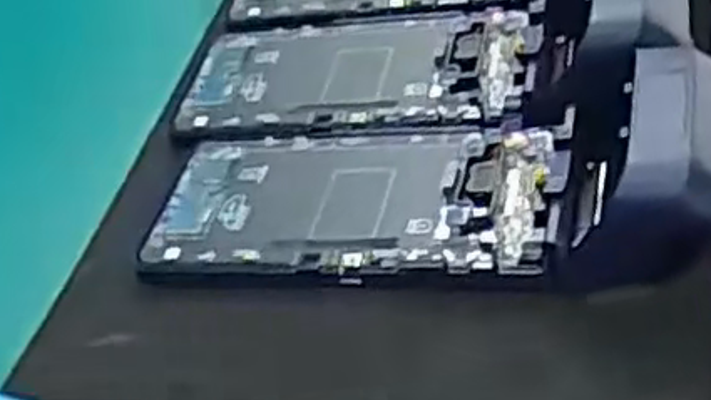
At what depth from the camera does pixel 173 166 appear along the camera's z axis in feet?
1.51

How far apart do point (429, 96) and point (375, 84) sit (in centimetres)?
2.7

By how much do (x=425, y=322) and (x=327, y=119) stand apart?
11.9cm

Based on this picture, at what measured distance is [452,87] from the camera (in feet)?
1.46

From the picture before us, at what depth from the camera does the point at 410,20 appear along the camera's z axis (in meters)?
0.49

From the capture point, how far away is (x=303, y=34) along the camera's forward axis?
1.651 ft

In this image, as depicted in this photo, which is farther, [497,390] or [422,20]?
[422,20]

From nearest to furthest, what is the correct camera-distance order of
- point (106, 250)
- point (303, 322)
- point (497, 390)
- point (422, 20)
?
1. point (497, 390)
2. point (303, 322)
3. point (106, 250)
4. point (422, 20)

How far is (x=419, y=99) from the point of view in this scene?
0.45m

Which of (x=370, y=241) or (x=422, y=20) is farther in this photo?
(x=422, y=20)

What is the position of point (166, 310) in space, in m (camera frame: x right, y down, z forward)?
(-0.070, 0.041, 0.400)

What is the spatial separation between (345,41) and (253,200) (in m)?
0.11

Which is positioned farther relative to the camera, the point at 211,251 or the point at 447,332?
the point at 211,251

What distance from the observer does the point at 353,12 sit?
508 millimetres

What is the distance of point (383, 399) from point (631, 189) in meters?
0.10

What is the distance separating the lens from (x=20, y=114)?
1.12 m

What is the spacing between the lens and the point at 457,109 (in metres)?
0.44

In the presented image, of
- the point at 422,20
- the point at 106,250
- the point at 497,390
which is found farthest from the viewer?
the point at 422,20

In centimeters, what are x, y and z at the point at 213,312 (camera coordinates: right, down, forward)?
(-5.2, 4.1, 39.5)

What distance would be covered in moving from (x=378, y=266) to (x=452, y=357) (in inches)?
1.85

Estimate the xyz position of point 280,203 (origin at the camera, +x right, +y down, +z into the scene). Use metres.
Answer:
(-0.029, 0.001, 0.415)

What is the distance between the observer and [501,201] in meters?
0.38

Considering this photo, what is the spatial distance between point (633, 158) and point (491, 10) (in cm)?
16.3
